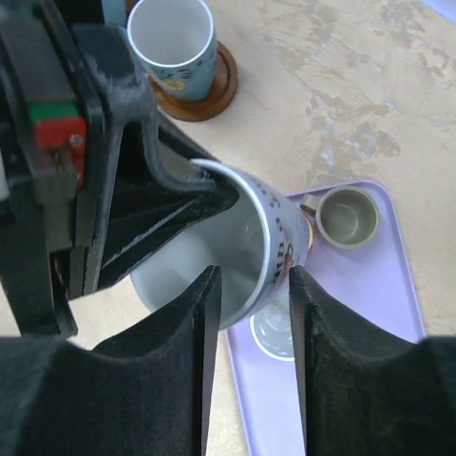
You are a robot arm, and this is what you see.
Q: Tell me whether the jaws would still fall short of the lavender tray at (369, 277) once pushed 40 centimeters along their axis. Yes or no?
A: no
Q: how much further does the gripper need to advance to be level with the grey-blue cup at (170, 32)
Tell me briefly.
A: 34.2 centimeters forward.
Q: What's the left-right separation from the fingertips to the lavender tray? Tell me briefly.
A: About 13.1 centimeters right.
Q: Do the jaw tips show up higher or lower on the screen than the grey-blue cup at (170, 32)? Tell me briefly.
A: In the picture, the jaw tips appear lower than the grey-blue cup at (170, 32).
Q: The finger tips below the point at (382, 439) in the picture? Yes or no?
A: No.
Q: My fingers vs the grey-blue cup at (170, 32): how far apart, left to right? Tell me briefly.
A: Approximately 9.4 centimeters left.
